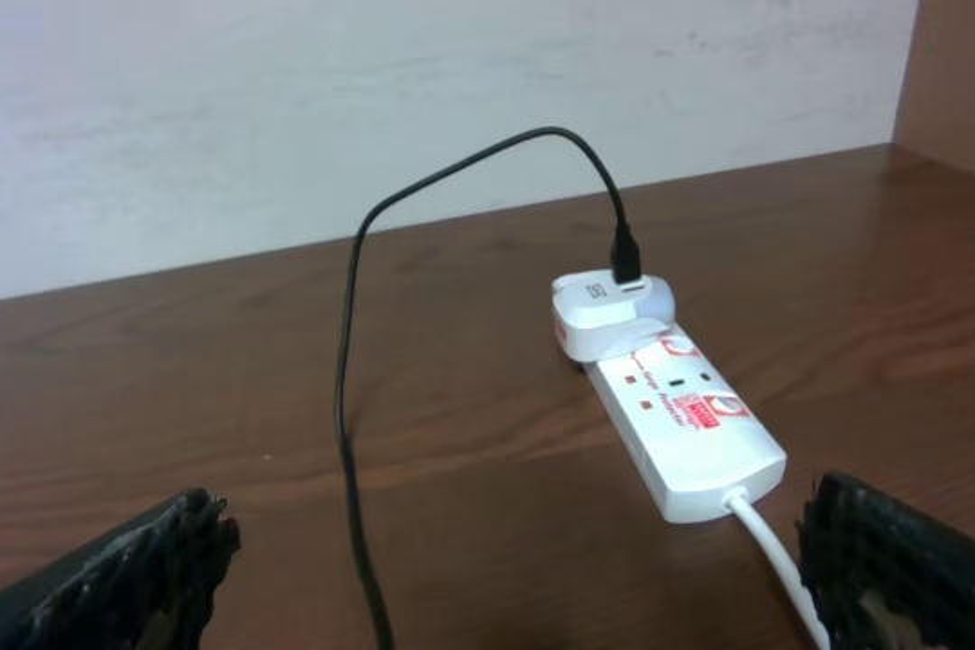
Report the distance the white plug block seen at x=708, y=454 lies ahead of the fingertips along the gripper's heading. 15.3 cm more.
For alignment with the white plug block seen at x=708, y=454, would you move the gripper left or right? Should be right.
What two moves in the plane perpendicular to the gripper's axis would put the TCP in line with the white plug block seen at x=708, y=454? Go 9.7 cm to the right and 9.9 cm down.
